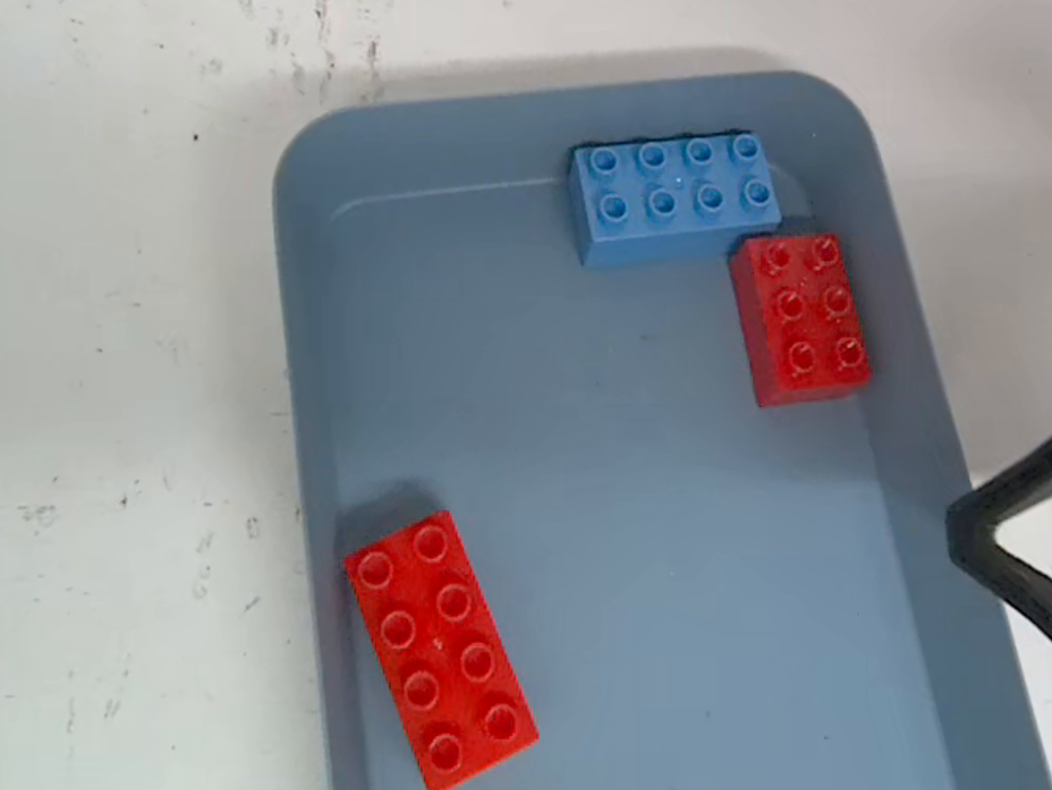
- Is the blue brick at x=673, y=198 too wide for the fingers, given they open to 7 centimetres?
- no
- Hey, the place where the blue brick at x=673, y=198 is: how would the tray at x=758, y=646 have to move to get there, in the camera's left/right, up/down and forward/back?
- 2.5 centimetres left, 12.9 centimetres up, 1.9 centimetres forward
